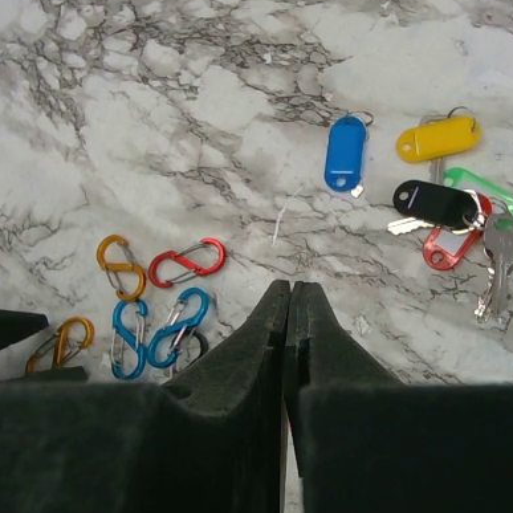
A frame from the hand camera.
Question: If the photo were a map with north at the top, would the silver key at column 508, row 244 be south of the yellow key at column 455, row 134?
Options: no | yes
Answer: yes

Question: Pulling the green key at column 457, row 178 to centre it in the picture: is the leading edge its left or right side?
Options: right | left
Answer: left

Question: Tearing strips off a print of this image starting at its top, which of the silver key at column 508, row 244 or the yellow key at column 455, row 134 is torn away first?
Options: the silver key | the yellow key
Answer: the yellow key

